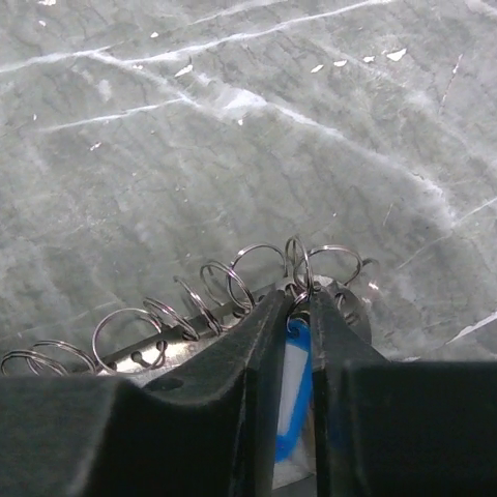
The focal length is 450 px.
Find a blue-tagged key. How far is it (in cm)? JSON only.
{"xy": [297, 346], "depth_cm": 15.2}
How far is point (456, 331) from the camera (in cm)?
15.3
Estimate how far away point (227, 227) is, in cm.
16.5
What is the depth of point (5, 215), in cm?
17.3
